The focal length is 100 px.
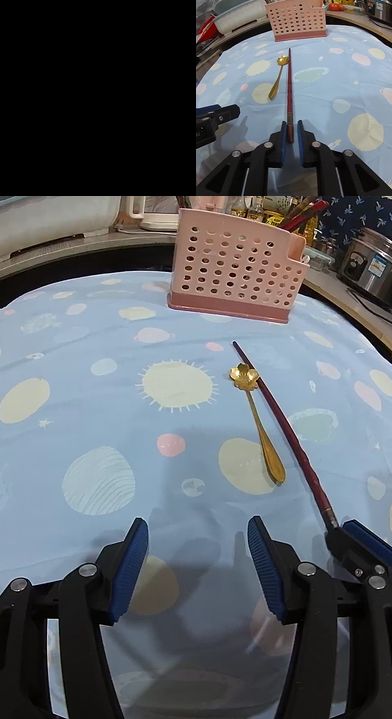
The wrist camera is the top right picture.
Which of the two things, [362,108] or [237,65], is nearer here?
[362,108]

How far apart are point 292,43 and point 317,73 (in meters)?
0.169

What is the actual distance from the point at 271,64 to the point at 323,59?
11.7 cm

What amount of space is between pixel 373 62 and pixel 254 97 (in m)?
0.255

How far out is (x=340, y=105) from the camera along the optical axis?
132mm

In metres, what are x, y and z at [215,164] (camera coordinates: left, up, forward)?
(0.118, -0.100, 0.102)

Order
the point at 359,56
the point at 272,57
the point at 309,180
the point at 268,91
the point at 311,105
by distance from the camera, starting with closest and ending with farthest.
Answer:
1. the point at 309,180
2. the point at 311,105
3. the point at 268,91
4. the point at 359,56
5. the point at 272,57

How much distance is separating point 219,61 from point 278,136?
441mm

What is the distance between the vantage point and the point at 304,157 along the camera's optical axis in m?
0.068

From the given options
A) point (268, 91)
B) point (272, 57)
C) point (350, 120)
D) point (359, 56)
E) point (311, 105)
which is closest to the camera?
point (350, 120)

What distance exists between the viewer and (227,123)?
0.480 ft

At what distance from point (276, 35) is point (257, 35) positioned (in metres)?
0.223

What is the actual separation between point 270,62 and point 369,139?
0.243 meters

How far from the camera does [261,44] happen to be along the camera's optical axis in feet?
1.093

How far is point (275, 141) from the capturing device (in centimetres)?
8.7

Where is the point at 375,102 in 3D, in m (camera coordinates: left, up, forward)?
(-0.122, -0.007, 0.122)

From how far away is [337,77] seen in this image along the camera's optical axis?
167 millimetres

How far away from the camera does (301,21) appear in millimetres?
263

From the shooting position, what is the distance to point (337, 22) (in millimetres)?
500

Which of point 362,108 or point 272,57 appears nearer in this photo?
point 362,108

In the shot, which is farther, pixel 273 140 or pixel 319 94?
pixel 319 94

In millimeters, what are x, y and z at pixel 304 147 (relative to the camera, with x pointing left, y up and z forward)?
(-8, -40, 78)

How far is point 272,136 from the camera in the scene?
9.4 cm
